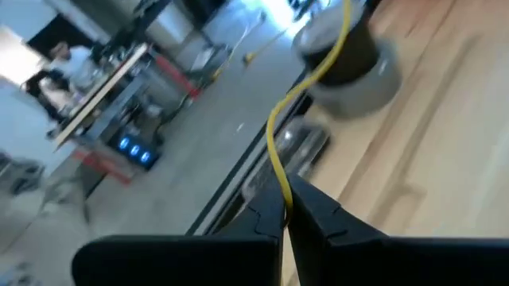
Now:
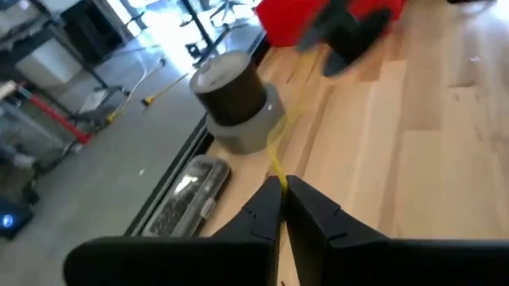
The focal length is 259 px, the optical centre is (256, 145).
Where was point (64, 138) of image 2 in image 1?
[180, 93]
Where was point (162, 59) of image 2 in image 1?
[262, 15]
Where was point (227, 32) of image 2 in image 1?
out of view
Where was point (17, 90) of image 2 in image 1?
[147, 51]
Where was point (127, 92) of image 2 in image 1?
[230, 50]
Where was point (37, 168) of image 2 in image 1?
[162, 116]
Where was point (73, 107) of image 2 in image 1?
[187, 65]
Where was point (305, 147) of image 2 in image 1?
[423, 115]
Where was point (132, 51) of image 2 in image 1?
[235, 8]
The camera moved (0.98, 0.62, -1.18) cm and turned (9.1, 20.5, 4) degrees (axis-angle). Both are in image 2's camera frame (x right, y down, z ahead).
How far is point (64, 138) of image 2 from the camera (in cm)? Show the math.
Match in image 1: (180, 93)
Lens distortion: small
Corrected for the turn = (180, 93) rotated by (-9.1, -20.5, -4) degrees = (62, 139)
Parallax in x = 62 - 64 = -2 px, too small to triangulate
Depth ≈ 281.4 cm
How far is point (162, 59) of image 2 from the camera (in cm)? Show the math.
Match in image 1: (262, 15)
Lens distortion: small
Corrected for the turn = (262, 15) rotated by (-9.1, -20.5, -4) degrees = (161, 60)
Parallax in x = 161 - 162 = -1 px, too small to triangulate
Depth ≈ 356.3 cm
